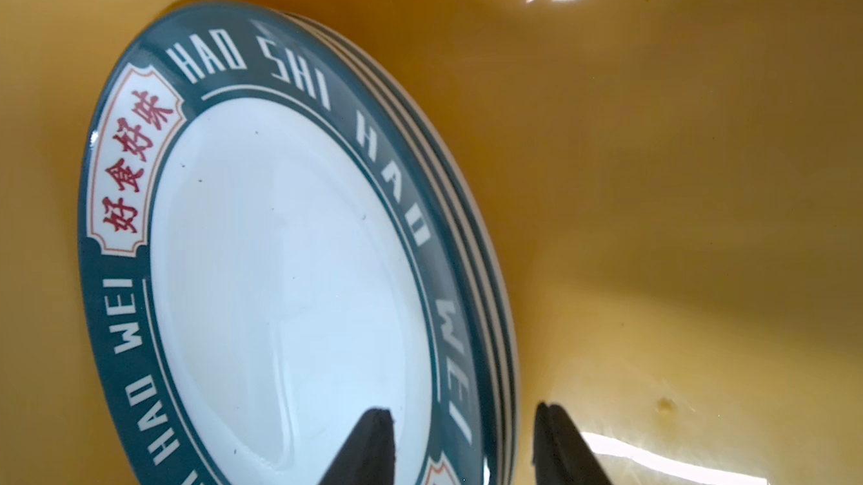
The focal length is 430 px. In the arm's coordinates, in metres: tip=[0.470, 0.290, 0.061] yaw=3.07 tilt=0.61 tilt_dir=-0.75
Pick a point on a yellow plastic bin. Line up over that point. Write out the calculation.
Yellow plastic bin: pixel (731, 26)
Spot straight below the gripper: (464, 417)
Offset right in the image ≈ 0.049 m
Offset up in the image ≈ 0.082 m
Image right, in the arm's axes = (cos(yaw), sin(yaw)) = (cos(3.07), sin(3.07)) = (-0.997, 0.072)
Image up, in the arm's axes = (-sin(yaw), cos(yaw)) = (-0.072, -0.997)
Move = offset right * image right + offset up * image up = 0.049 * (-0.997, 0.072) + 0.082 * (-0.072, -0.997) = (-0.055, -0.078) m
Target = tip + move = (0.470, 0.290) + (-0.055, -0.078) = (0.415, 0.212) m
Length of the move = sqrt((-0.055)^2 + (-0.078)^2) = 0.095 m
Lined up before moving (within 0.02 m)? 0.095 >= 0.02, so no
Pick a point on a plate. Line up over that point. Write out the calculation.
Plate: pixel (292, 277)
Spot straight below the gripper: (464, 417)
Offset right in the image ≈ -0.070 m
Offset up in the image ≈ 0.016 m
Image right, in the arm's axes = (cos(yaw), sin(yaw)) = (cos(3.07), sin(3.07)) = (-0.997, 0.072)
Image up, in the arm's axes = (-sin(yaw), cos(yaw)) = (-0.072, -0.997)
Move = offset right * image right + offset up * image up = -0.070 * (-0.997, 0.072) + 0.016 * (-0.072, -0.997) = (0.069, -0.021) m
Target = tip + move = (0.470, 0.290) + (0.069, -0.021) = (0.539, 0.269) m
Length of the move = sqrt(0.069^2 + (-0.021)^2) = 0.072 m
Lined up before moving (within 0.02 m)? 0.072 >= 0.02, so no
